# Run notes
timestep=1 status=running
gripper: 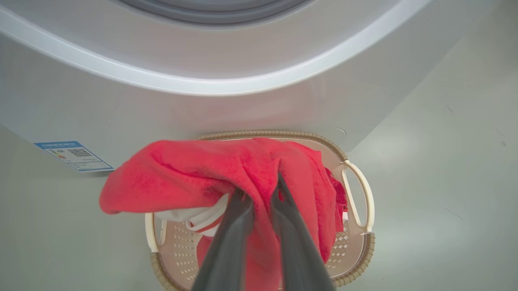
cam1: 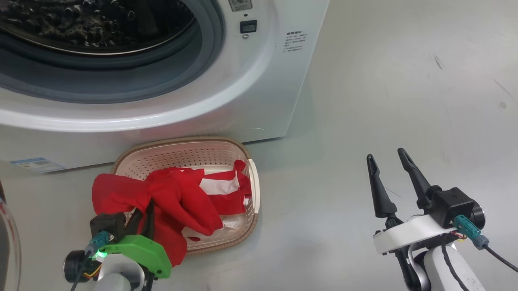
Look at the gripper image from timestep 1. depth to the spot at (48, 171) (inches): 13
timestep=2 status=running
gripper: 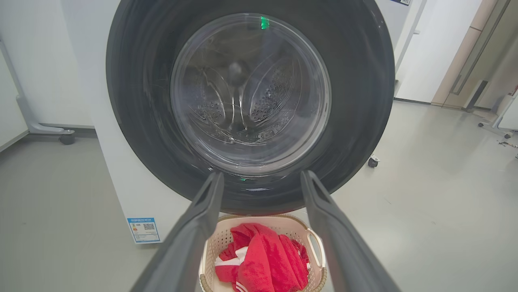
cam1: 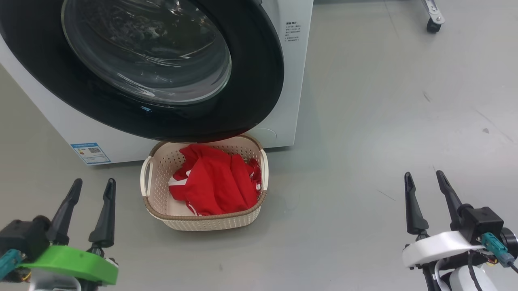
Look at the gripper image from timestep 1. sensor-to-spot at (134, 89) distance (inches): 8
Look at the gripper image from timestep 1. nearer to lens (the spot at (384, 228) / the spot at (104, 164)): spot at (104, 164)
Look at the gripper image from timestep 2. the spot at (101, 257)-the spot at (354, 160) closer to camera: spot at (354, 160)
